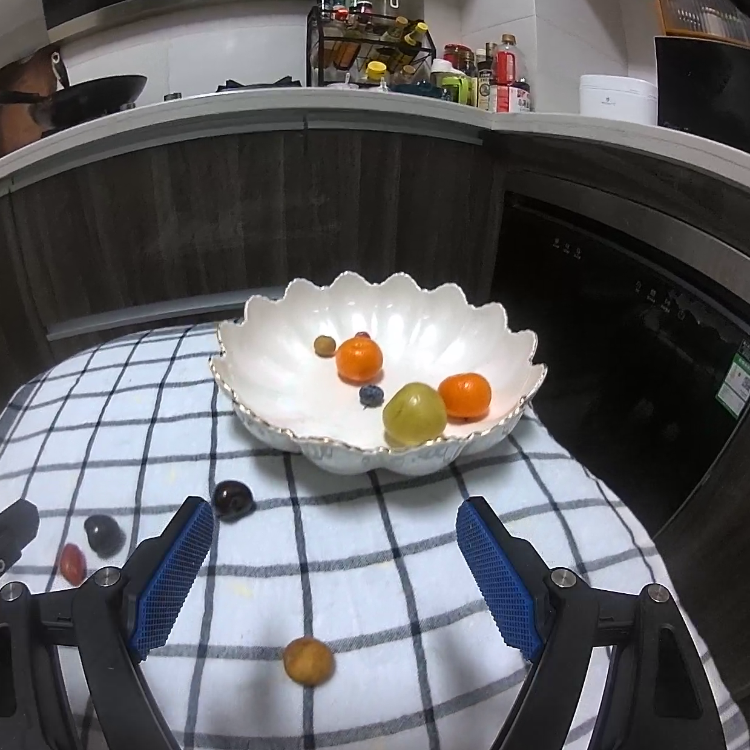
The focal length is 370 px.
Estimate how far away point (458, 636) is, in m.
0.171
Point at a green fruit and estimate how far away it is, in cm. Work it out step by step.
Location: (414, 413)
Endpoints: (382, 420), (446, 409)
Span in the image = sqrt((446 - 382)**2 + (420 - 409)**2) = 65 px
Physical span ~ 4.8 cm
Distance = focal length * physical span / span in the image = 370 * 4.8 / 65 = 27.3 cm
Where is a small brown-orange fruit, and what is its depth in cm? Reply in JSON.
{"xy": [308, 659], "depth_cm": 14.8}
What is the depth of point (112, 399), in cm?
34.4
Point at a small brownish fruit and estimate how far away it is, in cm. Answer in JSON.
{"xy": [324, 344], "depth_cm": 38.9}
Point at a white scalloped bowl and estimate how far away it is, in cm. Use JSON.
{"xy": [269, 392], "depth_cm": 33.3}
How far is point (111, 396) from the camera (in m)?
0.348
